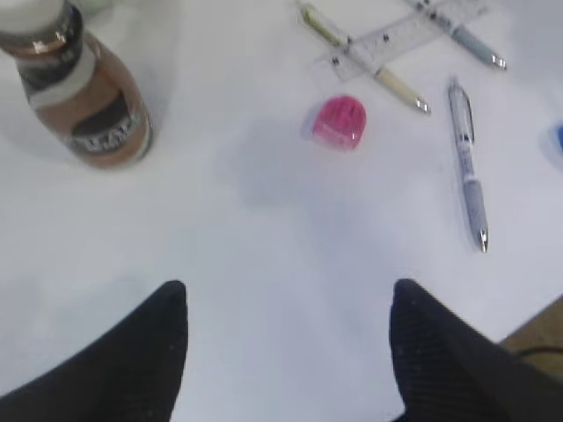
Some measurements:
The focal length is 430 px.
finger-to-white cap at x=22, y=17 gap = 6 inches
